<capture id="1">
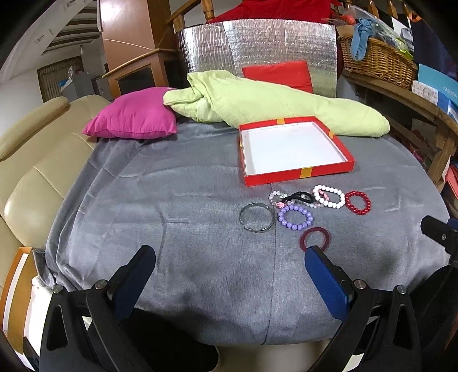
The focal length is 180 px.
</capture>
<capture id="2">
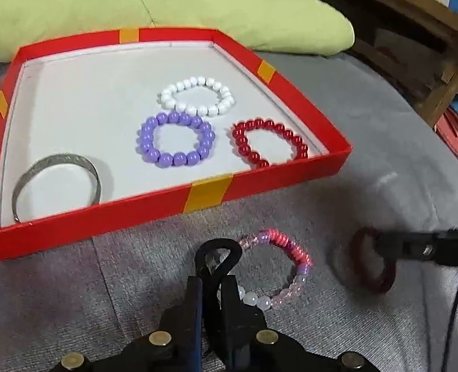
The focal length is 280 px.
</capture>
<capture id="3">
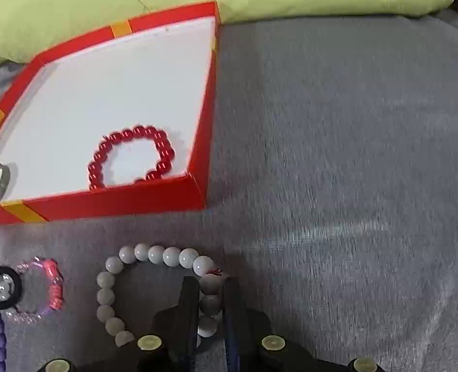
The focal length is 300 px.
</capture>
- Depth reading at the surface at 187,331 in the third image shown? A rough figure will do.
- It's about 0.08 m away.
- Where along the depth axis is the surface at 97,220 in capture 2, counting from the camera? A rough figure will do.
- About 0.13 m.
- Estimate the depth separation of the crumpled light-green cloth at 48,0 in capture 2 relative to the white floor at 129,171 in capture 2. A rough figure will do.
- I'd say 0.05 m.
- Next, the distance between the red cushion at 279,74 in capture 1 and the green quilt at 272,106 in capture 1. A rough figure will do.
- That's roughly 0.57 m.
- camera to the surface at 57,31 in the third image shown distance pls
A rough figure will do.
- Close to 0.32 m.
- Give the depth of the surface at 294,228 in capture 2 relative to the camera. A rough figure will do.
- 0.18 m or so.
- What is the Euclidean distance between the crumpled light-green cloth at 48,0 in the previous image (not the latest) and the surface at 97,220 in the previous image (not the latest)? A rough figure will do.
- I get 0.30 m.
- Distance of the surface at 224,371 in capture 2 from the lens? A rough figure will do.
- I'd estimate 0.11 m.
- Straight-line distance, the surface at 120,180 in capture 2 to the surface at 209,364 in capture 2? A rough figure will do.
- Straight line: 0.12 m.
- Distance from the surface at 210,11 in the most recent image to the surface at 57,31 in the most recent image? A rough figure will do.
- Somewhere around 0.21 m.
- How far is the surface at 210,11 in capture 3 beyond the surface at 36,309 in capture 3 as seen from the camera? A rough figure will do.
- 0.17 m farther.
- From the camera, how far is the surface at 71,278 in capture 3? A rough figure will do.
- 0.15 m from the camera.
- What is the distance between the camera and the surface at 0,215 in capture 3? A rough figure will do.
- About 0.18 m.
